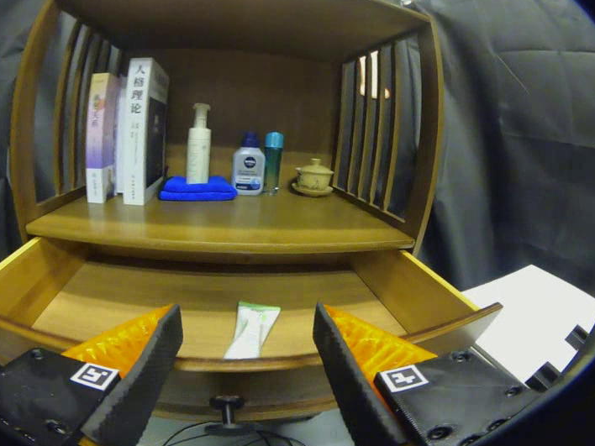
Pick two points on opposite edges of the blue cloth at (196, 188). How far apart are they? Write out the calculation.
Actual span ≈ 12.8 cm
Edge pixels: (162, 188), (234, 188)
Apparent span = 234 - 162 = 72 px
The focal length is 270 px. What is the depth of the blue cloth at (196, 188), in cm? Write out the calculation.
Depth = focal length · actual span / apparent span = 270 · 12.8 / 72 = 48.0 cm
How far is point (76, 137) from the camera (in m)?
0.39
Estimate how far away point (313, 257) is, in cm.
46.6
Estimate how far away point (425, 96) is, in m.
0.32
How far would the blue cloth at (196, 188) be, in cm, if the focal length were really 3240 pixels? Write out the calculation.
Depth = focal length · actual span / apparent span = 3240 · 12.8 / 72 = 576.0 cm
